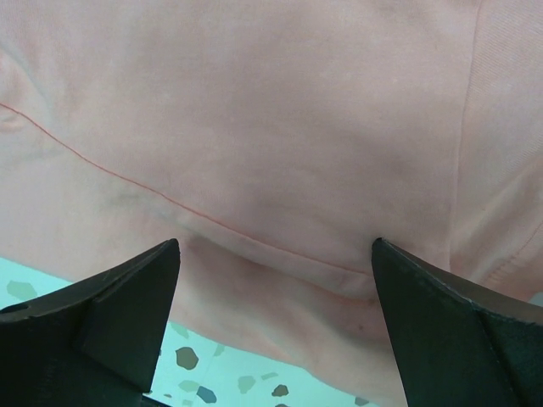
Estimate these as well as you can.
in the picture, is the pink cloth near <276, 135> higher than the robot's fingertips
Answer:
yes
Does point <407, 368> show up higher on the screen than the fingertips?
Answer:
no
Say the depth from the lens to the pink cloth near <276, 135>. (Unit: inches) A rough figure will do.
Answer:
5 in
